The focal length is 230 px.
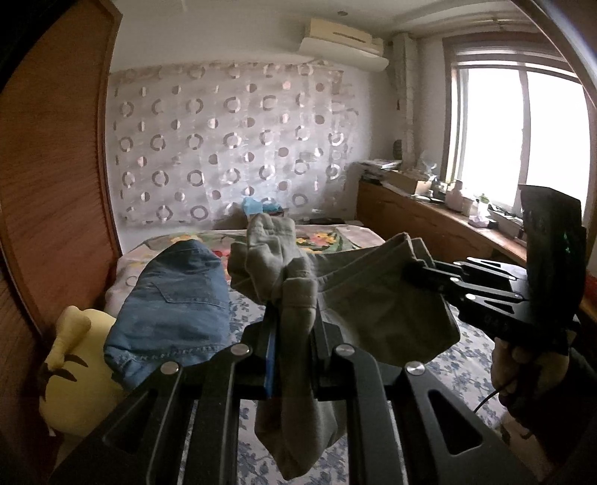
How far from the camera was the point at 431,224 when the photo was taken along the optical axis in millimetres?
1497

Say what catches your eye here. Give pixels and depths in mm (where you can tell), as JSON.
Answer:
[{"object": "yellow plush toy", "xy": [78, 362]}, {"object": "low cabinet", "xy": [429, 228], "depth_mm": 1525}]

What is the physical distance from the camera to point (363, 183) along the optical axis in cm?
218.5

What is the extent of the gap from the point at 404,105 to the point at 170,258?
238.5 cm

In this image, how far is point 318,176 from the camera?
6.904ft

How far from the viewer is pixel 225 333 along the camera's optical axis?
0.966 feet

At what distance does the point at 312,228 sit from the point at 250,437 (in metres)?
1.41

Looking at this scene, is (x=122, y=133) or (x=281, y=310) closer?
(x=281, y=310)

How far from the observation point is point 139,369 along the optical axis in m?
0.21

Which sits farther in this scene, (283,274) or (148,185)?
(148,185)

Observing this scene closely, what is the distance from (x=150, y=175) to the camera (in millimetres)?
1640

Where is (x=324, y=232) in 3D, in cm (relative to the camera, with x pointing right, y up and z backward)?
(21.1, 13.1, -151.2)

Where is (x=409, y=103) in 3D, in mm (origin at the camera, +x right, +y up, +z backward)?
(1145, 1443, -1690)

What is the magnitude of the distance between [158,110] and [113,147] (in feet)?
1.65

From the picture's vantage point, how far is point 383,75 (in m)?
1.77

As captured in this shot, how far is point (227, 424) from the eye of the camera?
4.5cm

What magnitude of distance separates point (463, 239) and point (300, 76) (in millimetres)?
1869

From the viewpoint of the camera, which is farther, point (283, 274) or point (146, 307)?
point (146, 307)
